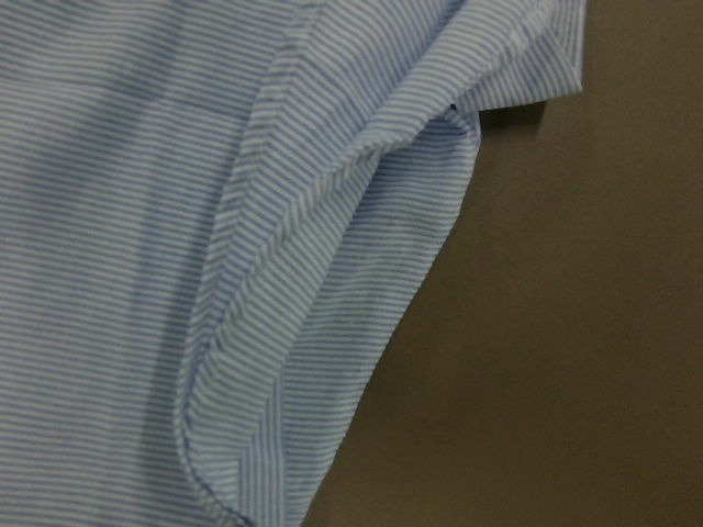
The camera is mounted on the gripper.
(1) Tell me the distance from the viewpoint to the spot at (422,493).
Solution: 193 millimetres
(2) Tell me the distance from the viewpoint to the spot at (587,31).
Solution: 202 millimetres
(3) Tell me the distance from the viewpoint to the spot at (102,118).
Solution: 165 millimetres
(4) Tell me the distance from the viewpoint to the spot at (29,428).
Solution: 161 millimetres
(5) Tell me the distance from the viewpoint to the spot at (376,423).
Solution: 189 millimetres
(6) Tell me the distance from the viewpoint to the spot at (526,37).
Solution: 185 millimetres
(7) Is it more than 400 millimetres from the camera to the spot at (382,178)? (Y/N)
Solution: N
